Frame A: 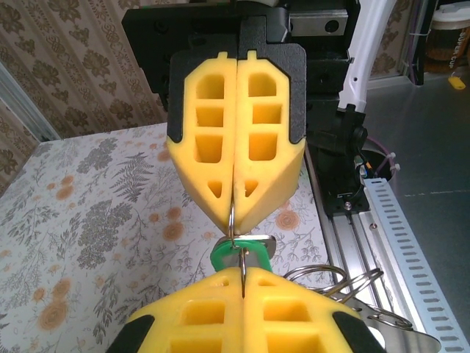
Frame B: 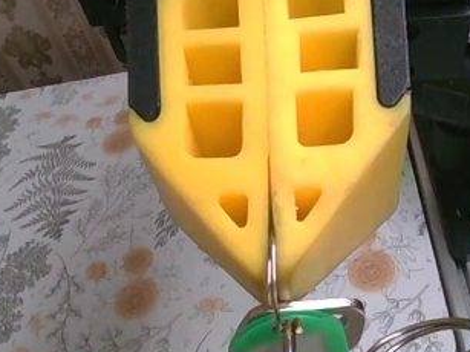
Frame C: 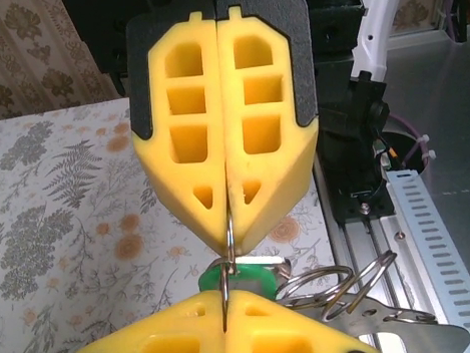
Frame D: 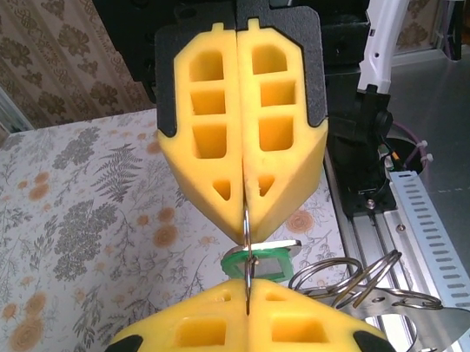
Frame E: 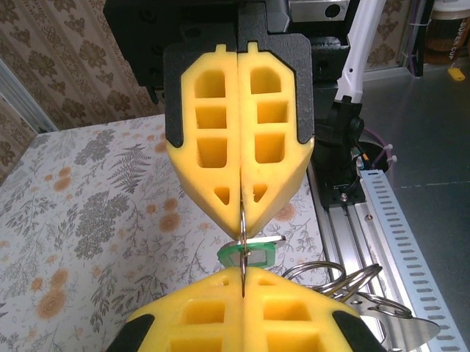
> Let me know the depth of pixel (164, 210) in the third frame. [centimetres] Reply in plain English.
Around 54.4 centimetres.
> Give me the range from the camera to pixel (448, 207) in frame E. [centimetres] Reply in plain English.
The camera is 43.9 centimetres from pixel (448, 207) in frame E.
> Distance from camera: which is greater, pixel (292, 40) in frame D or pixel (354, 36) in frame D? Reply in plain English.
It would be pixel (354, 36) in frame D.
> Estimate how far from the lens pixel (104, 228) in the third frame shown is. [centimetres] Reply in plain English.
Roughly 53.9 centimetres from the viewpoint.
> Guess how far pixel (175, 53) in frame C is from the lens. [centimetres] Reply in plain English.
It's 11.1 centimetres away.
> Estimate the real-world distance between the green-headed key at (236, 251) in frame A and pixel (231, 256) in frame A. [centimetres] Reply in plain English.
About 0.3 centimetres, straight-line.
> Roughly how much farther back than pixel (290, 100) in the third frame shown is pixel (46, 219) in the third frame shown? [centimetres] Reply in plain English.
By about 46.5 centimetres.
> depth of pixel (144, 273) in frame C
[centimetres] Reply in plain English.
I'd estimate 48.3 centimetres.
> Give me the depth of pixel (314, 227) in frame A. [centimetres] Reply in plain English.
46.8 centimetres.
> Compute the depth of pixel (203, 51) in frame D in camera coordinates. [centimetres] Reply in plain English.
That's 10.4 centimetres.
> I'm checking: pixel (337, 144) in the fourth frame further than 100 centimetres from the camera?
nope
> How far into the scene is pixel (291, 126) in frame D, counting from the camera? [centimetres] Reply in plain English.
That's 10.0 centimetres.
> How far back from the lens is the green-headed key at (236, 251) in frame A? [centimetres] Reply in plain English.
The green-headed key at (236, 251) in frame A sits about 10.2 centimetres away.
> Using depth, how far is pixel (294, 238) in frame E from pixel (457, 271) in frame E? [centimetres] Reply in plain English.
Estimated: 21.8 centimetres.
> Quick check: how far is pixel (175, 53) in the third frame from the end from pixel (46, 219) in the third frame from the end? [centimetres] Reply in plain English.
Close to 53.9 centimetres.
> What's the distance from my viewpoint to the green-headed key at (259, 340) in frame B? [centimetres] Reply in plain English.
The depth is 10.3 centimetres.
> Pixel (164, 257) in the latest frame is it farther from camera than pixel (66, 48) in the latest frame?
nope
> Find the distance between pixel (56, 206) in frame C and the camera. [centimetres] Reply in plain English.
Pixel (56, 206) in frame C sits about 58.2 centimetres away.
